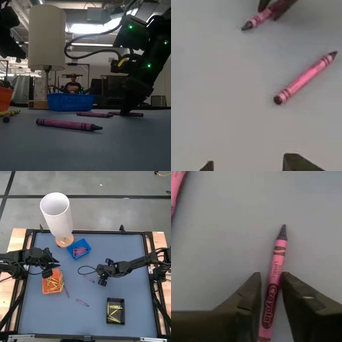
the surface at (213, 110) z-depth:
298 mm
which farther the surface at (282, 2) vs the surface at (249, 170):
the surface at (282, 2)
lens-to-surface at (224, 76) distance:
324 mm
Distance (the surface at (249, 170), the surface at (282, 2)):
184 mm
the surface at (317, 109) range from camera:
319 mm
